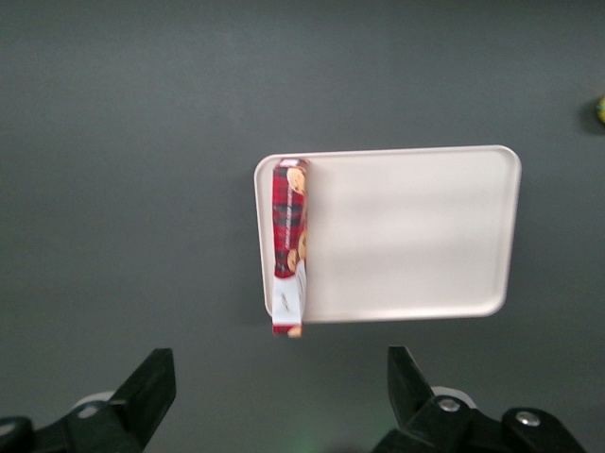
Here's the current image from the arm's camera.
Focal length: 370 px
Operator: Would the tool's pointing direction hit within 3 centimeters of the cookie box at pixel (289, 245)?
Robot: yes
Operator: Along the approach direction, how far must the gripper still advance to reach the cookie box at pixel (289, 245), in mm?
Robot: About 283 millimeters, forward only.
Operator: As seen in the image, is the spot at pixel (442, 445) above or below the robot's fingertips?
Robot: The spot at pixel (442, 445) appears below the robot's fingertips in the image.
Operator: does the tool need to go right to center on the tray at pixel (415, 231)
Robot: yes
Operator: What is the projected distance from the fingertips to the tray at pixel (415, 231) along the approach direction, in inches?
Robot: Close to 14.7 inches.
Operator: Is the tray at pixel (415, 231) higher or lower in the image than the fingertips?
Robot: The tray at pixel (415, 231) is higher in the image.
